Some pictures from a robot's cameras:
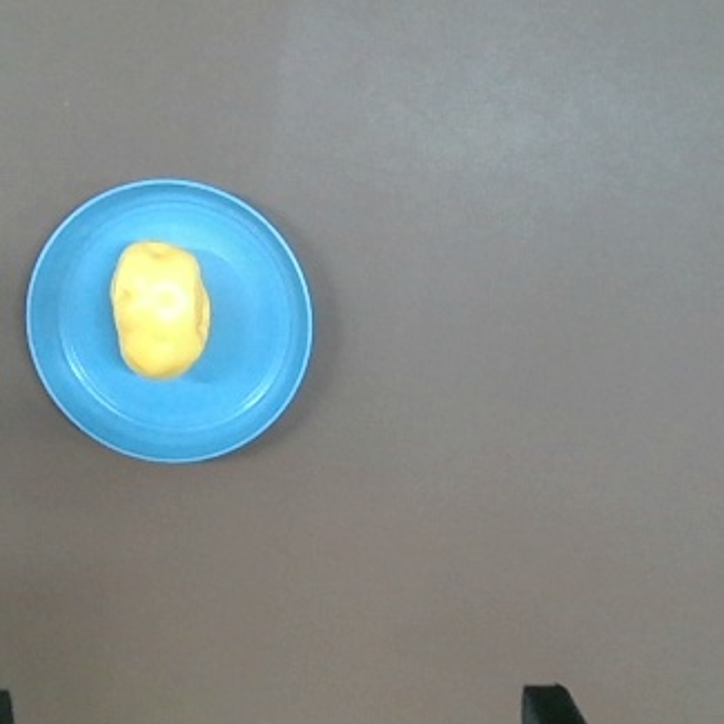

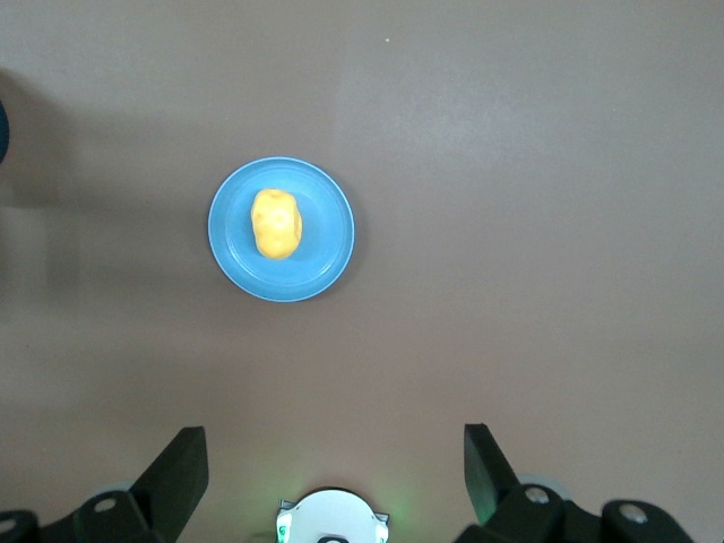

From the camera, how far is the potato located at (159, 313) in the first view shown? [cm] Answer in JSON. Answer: {"answer_cm": 55.6}
